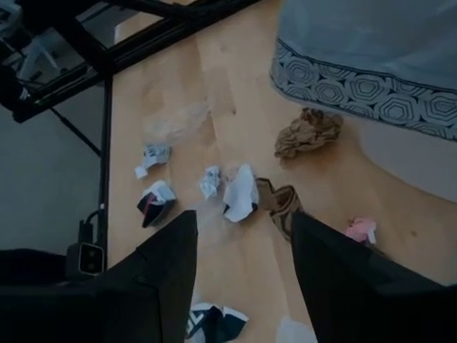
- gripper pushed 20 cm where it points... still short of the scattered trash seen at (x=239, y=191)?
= Yes.
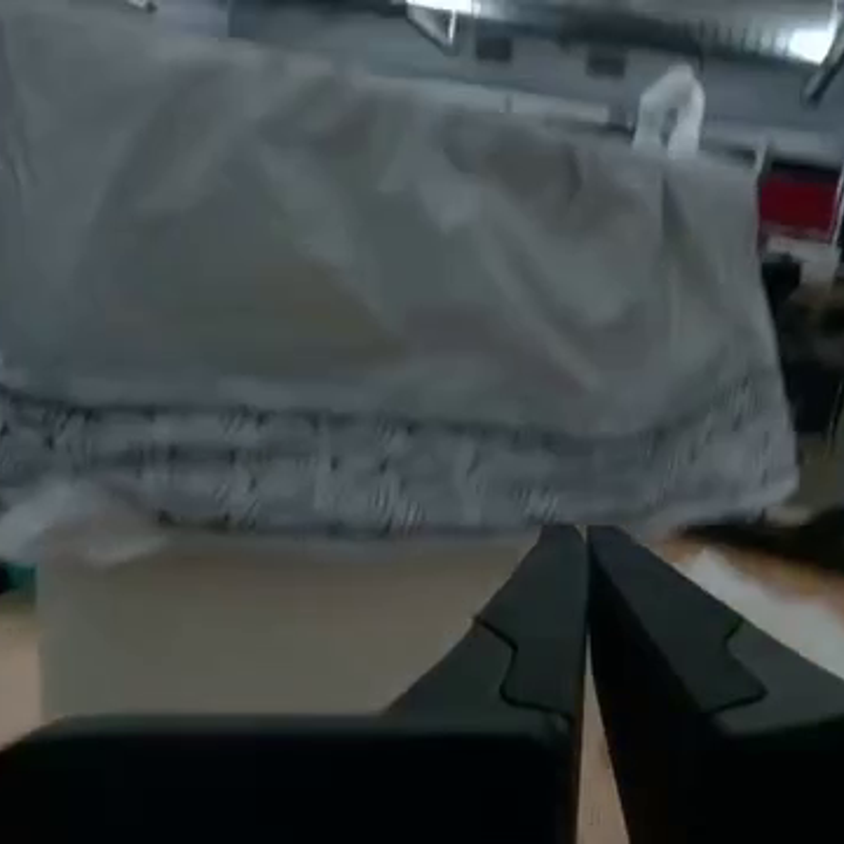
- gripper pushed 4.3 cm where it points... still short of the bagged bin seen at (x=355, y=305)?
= Yes.
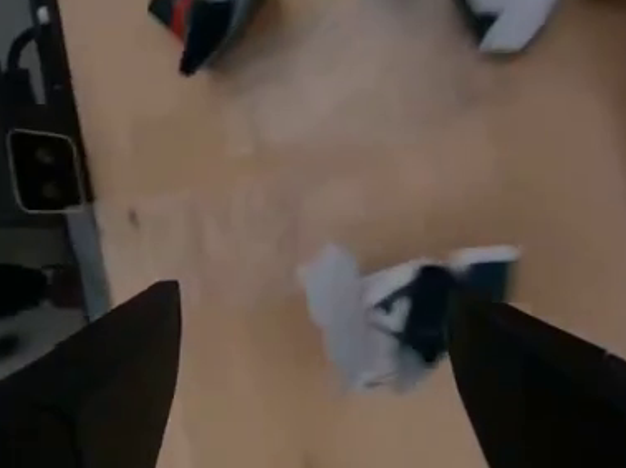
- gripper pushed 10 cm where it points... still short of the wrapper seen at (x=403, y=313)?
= No.
